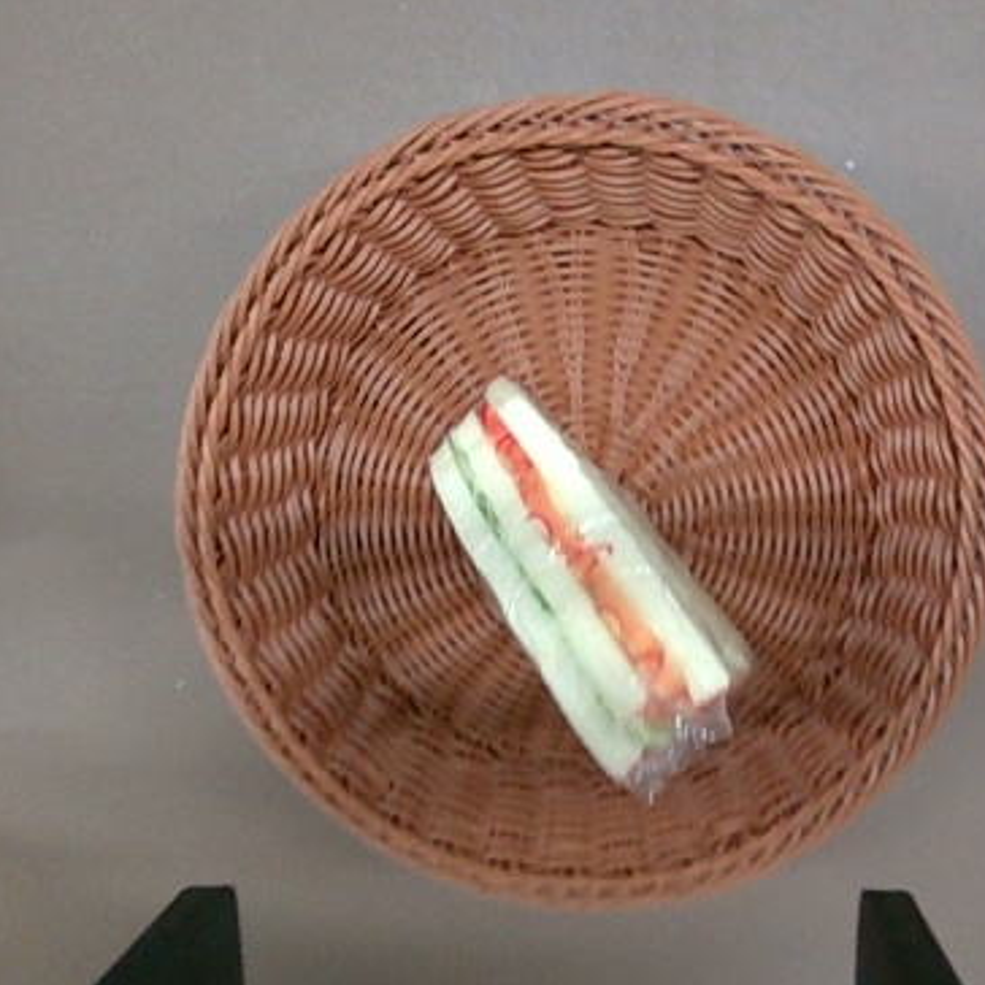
[INFO] the round reddish-brown wicker basket at 304,315 width (m): 0.29
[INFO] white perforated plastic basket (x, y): not visible
[INFO] sandwich position in the image: 583,583
